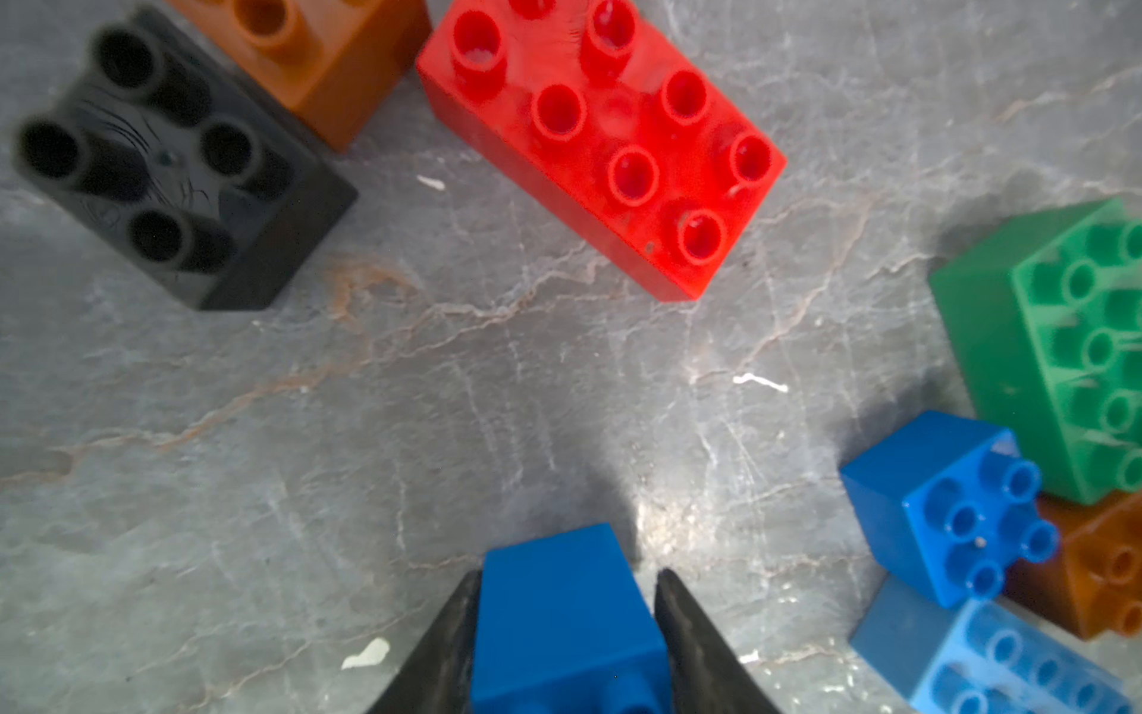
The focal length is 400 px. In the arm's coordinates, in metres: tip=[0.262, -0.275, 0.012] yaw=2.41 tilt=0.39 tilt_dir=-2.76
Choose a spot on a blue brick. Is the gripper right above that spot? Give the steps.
Blue brick: pixel (561, 637)
Spot straight below the gripper: (562, 569)
Gap right in the image ≈ -0.006 m
Gap up in the image ≈ 0.008 m, ignoring height (the point only appears below the landing spot because of the viewpoint)
Image right, in the arm's axes = (cos(yaw), sin(yaw)) = (cos(2.41), sin(2.41)) = (-0.744, 0.668)
Image up, in the arm's axes = (-sin(yaw), cos(yaw)) = (-0.668, -0.744)
Move = gap right · image right + gap up · image up = -0.006 · (-0.744, 0.668) + 0.008 · (-0.668, -0.744) = (-0.001, -0.010) m
Target = tip + move = (0.262, -0.275) + (-0.001, -0.010) = (0.261, -0.285) m
Distance to move = √((-0.001)² + (-0.010)²) = 0.010 m
Lined up (within 0.02 m)? 0.010 < 0.02, so yes
